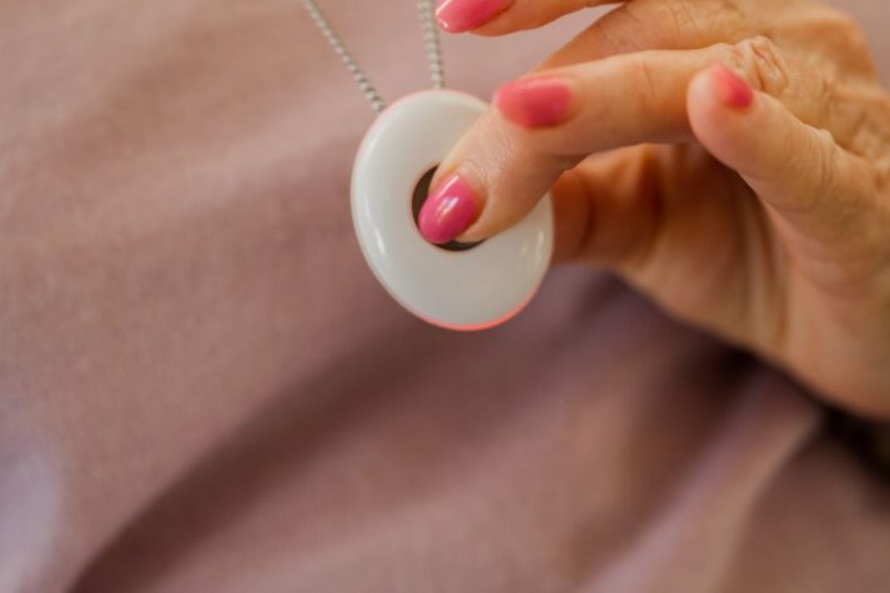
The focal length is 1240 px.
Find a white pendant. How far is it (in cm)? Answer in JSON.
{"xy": [397, 232], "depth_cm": 20.4}
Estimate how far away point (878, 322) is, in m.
0.246
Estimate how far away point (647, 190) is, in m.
0.255
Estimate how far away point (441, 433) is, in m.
0.267
